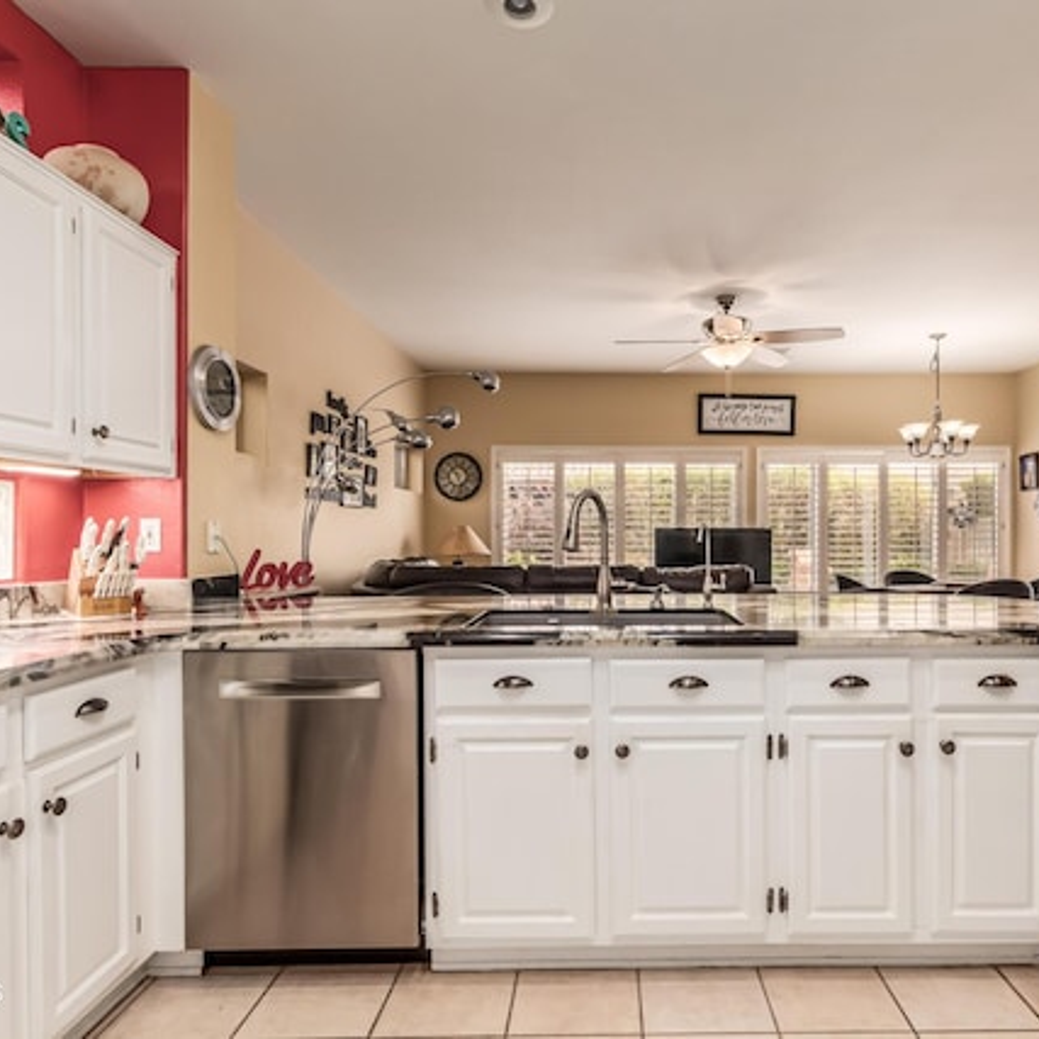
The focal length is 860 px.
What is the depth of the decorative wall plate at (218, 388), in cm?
295.6
